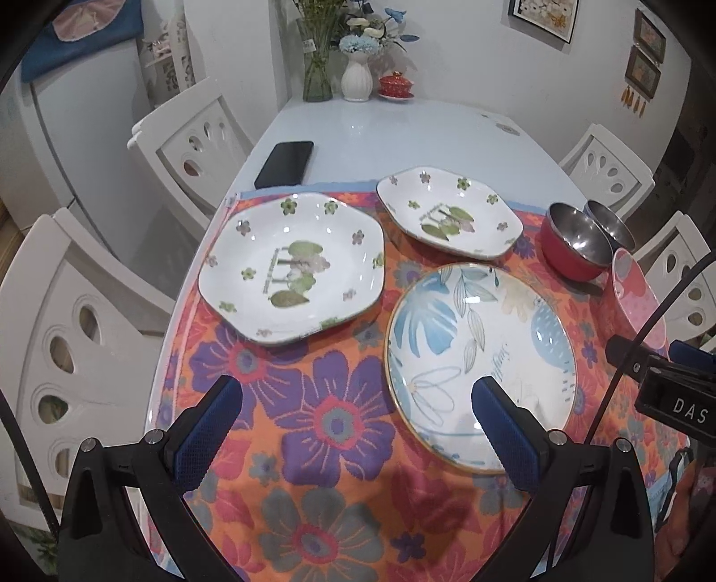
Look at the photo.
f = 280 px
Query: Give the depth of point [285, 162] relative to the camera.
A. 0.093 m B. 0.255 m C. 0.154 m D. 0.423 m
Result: D
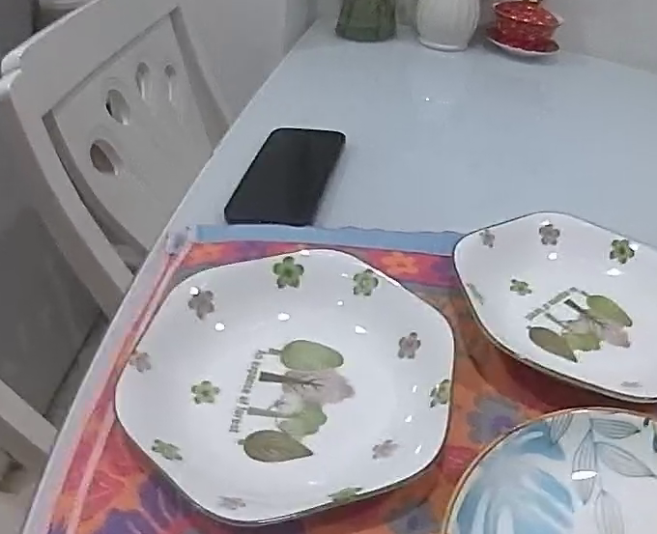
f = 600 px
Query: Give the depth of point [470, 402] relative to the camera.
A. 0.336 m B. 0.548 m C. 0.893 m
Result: A
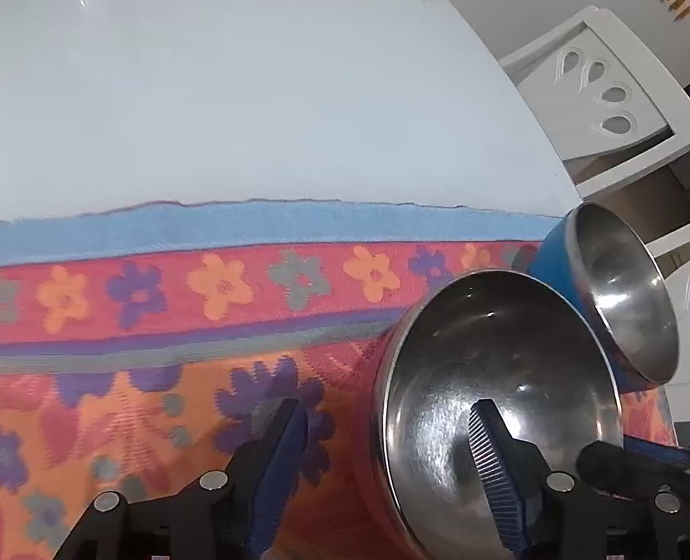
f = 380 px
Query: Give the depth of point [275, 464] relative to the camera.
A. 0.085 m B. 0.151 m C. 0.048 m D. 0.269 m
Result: A
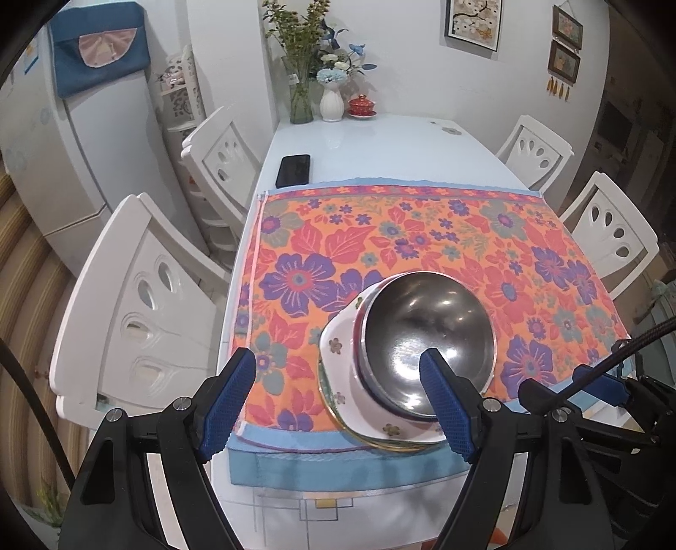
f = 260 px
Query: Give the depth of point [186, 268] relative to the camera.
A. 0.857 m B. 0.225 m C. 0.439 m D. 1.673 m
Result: C
